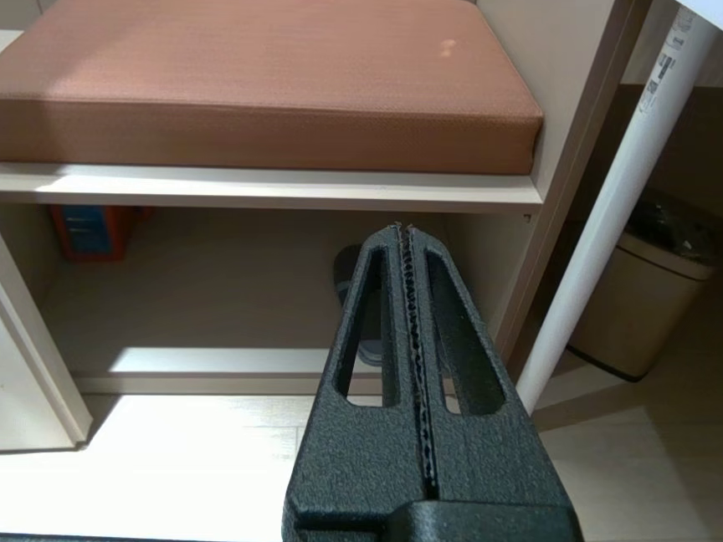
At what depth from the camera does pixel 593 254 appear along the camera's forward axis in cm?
62.3

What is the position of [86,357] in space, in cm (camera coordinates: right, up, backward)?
(-45.7, -14.4, -88.3)

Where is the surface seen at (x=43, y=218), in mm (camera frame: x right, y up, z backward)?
(-574, 94, -958)

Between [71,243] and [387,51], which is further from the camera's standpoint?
[71,243]

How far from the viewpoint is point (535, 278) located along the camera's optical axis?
2.470 ft

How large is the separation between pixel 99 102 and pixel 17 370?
36.4 centimetres

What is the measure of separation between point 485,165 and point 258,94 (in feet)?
0.963

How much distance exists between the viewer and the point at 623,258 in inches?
34.45

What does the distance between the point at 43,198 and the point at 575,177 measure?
24.83 inches

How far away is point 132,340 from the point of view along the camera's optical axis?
91.3 centimetres

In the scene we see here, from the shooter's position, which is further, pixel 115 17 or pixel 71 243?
pixel 71 243

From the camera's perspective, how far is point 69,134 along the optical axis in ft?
2.072

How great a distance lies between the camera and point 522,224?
0.726m

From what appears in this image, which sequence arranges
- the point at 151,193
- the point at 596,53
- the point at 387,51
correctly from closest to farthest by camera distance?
1. the point at 596,53
2. the point at 151,193
3. the point at 387,51

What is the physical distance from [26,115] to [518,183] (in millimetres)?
598

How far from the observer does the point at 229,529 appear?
0.762 m

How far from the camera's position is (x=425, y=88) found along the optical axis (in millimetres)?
669

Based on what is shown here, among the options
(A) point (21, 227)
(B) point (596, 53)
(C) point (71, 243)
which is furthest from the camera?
(C) point (71, 243)

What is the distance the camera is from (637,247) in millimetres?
855

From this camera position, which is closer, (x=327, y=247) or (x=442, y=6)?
(x=442, y=6)

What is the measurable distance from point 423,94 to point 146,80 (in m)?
0.332

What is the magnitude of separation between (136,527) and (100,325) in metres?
0.350

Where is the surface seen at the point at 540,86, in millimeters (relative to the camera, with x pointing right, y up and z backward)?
(223, 231, -679)
